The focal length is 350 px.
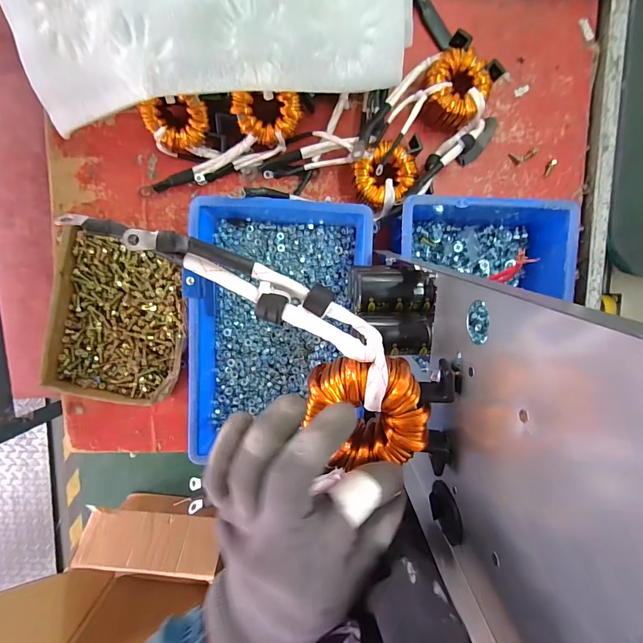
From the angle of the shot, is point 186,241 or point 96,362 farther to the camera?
point 96,362

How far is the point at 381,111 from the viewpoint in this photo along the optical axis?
42.4 centimetres

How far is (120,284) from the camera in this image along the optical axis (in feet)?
1.49

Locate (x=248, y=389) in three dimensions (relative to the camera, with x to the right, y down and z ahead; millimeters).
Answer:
(-95, 89, 463)

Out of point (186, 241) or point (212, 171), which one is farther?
point (212, 171)

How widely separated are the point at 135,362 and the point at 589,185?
0.64 metres

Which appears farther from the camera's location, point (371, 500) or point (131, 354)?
point (131, 354)

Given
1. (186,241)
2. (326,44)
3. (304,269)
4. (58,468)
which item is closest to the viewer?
(186,241)

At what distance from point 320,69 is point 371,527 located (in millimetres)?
403

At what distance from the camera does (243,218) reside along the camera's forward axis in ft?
1.45

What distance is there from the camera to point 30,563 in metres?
1.28

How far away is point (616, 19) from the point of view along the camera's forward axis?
0.45 metres

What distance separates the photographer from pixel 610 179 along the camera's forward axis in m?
0.46

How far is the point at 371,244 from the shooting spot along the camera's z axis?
1.289 feet

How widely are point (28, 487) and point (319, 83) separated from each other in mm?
1605

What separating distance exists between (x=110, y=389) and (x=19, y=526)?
1.31 meters

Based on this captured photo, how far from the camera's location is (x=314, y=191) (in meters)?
0.47

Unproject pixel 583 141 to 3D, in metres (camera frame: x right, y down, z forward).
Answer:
(0.351, -0.240, 0.467)

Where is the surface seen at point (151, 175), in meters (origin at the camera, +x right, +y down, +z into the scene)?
(-0.218, -0.188, 0.468)

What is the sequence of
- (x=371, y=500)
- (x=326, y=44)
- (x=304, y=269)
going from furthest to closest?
(x=304, y=269) → (x=326, y=44) → (x=371, y=500)

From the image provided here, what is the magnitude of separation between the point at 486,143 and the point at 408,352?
1.139 feet

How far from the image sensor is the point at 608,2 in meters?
0.45

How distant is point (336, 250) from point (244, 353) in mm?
177
